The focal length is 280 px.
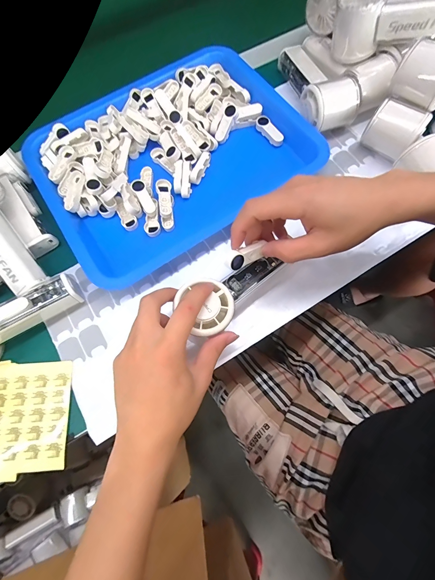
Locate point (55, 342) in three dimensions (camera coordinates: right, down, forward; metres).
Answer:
(-0.183, 0.060, 0.316)

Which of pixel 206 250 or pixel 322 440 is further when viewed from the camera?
pixel 322 440

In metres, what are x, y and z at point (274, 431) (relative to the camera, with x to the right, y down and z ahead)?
(0.089, 0.223, 0.441)

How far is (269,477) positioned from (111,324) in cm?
35.2

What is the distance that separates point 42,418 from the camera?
0.292 m

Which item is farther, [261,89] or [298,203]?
[261,89]

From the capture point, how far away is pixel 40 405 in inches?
11.63

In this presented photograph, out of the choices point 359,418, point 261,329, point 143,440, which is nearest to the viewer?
point 143,440

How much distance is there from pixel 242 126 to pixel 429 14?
0.774 feet

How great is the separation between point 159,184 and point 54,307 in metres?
0.195

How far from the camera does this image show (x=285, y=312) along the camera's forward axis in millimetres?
326

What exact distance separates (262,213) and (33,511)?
0.774 m

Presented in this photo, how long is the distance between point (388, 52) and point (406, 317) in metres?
0.901

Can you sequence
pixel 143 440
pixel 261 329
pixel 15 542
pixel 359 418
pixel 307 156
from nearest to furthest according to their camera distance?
pixel 143 440 → pixel 261 329 → pixel 307 156 → pixel 359 418 → pixel 15 542

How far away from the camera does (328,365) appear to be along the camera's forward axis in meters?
0.476

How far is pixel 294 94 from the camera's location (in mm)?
407

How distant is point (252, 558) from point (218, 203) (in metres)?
0.989

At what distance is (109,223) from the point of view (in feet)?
1.175

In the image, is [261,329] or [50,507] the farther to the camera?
[50,507]

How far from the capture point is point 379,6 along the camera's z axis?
1.083 feet

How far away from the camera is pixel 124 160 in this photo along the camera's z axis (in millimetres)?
364

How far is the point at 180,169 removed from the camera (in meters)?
0.361

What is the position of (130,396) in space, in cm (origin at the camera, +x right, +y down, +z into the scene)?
(-7.0, 8.6, 22.6)
